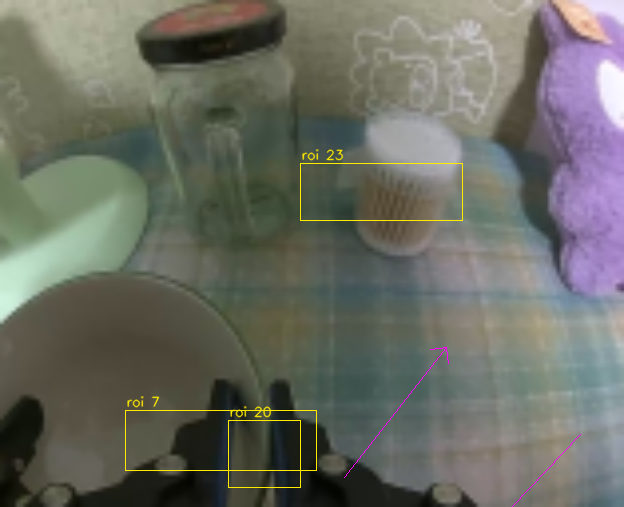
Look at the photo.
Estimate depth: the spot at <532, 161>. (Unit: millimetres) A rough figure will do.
About 303 millimetres.
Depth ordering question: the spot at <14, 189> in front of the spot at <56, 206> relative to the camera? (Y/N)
Y.
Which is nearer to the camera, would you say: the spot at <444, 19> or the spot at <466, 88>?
The spot at <444, 19>.
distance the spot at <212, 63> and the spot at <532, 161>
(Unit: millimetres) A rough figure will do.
About 301 millimetres.
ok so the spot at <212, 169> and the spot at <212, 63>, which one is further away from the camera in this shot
The spot at <212, 169>.
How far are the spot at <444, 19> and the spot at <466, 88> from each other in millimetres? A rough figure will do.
About 64 millimetres.
